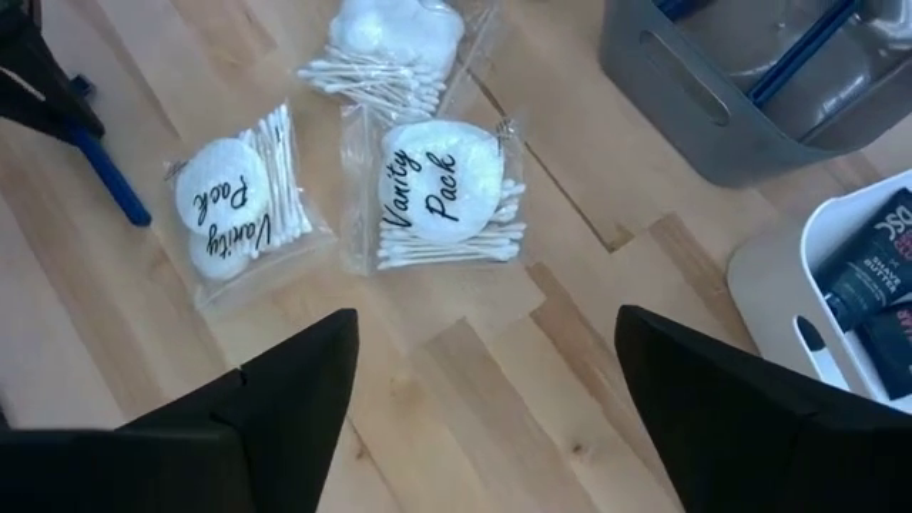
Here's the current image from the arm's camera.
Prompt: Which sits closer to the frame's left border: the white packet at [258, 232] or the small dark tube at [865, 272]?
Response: the white packet

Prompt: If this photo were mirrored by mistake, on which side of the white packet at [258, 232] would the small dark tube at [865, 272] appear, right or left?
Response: left

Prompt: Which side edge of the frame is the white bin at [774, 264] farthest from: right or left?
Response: left

